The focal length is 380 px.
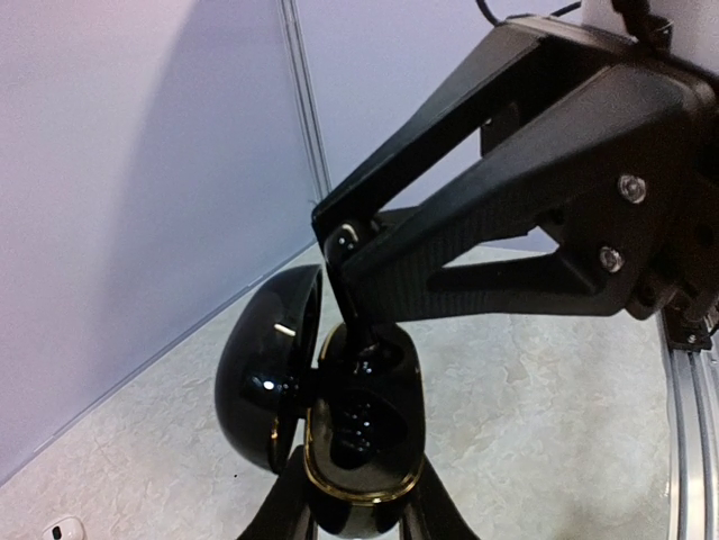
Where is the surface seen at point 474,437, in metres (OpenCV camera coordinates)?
(0.121, 0.176, 0.352)

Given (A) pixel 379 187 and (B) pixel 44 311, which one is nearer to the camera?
(A) pixel 379 187

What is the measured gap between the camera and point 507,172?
63 millimetres

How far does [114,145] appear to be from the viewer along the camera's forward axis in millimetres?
495

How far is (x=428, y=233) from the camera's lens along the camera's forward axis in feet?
0.222

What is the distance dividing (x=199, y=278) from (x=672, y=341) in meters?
0.768

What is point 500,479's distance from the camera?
301 millimetres

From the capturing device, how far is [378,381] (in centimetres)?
7.8

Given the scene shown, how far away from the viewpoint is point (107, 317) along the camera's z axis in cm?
51.8

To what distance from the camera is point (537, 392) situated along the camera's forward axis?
386 mm

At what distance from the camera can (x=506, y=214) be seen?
0.216 ft

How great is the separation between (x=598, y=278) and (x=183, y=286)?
0.675 m

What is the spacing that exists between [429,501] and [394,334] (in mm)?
40

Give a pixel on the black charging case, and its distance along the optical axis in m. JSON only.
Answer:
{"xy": [363, 444], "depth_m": 0.065}

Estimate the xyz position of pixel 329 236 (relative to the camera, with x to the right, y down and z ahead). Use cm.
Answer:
(-0.6, -0.6, 8.7)

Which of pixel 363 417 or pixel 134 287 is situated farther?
pixel 134 287

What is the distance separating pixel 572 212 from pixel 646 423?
0.379m
